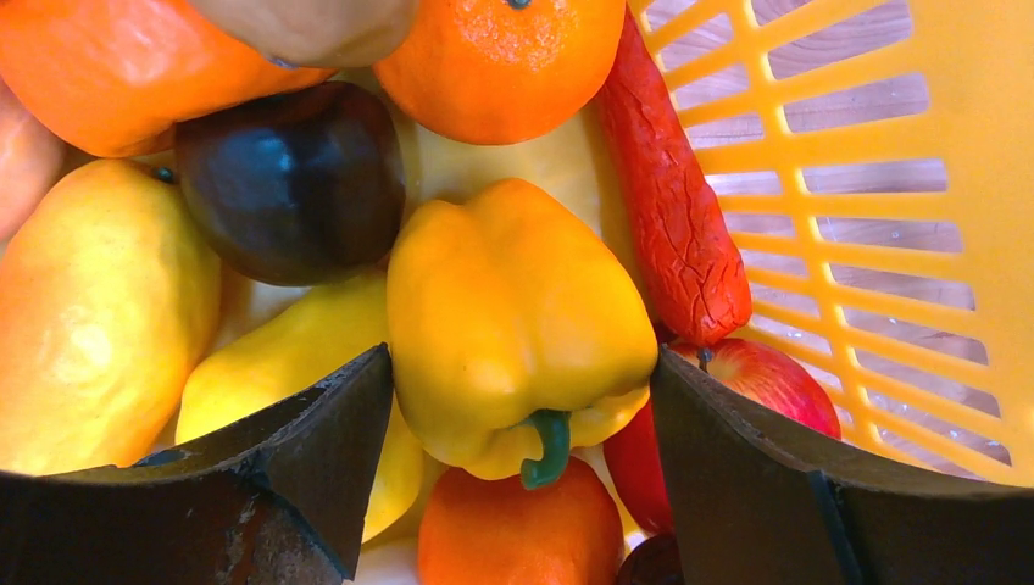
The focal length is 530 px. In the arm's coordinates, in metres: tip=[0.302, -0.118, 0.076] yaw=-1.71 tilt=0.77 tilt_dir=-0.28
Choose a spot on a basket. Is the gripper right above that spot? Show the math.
Basket: pixel (854, 183)
Where the gripper would land: (521, 358)
Error right in the picture: about 0.082 m
Error up in the picture: about 0.050 m
Picture right, in the arm's axes = (cos(yaw), sin(yaw)) = (cos(-1.71), sin(-1.71)) = (-0.139, -0.990)
Picture up, in the arm's axes = (-sin(yaw), cos(yaw)) = (0.990, -0.139)
Move = error right * picture right + error up * picture up = 0.082 * (-0.139, -0.990) + 0.050 * (0.990, -0.139) = (0.038, -0.088) m
Target = tip + move = (0.302, -0.118) + (0.038, -0.088) = (0.340, -0.206) m
Length of the move = sqrt(0.038^2 + (-0.088)^2) = 0.096 m
Lined up (within 0.02 m)? 0.096 >= 0.02, so no
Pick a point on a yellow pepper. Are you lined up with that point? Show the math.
Yellow pepper: pixel (512, 305)
Where the gripper would land: (521, 358)
Error right in the picture: about -0.005 m
Error up in the picture: about 0.020 m
Picture right, in the arm's axes = (cos(yaw), sin(yaw)) = (cos(-1.71), sin(-1.71)) = (-0.139, -0.990)
Picture up, in the arm's axes = (-sin(yaw), cos(yaw)) = (0.990, -0.139)
Move = error right * picture right + error up * picture up = -0.005 * (-0.139, -0.990) + 0.020 * (0.990, -0.139) = (0.020, 0.002) m
Target = tip + move = (0.302, -0.118) + (0.020, 0.002) = (0.322, -0.116) m
Length of the move = sqrt(0.020^2 + 0.002^2) = 0.02010 m
Lined up (within 0.02 m)? 0.02010 >= 0.02, so no
